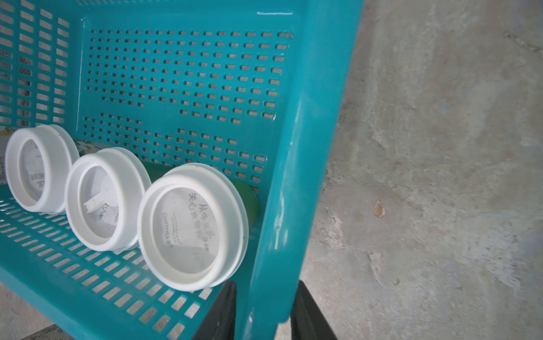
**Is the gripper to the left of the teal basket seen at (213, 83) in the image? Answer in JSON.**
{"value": false}

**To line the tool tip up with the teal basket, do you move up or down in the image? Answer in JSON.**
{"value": "up"}

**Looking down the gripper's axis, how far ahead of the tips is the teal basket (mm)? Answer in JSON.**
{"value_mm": 150}

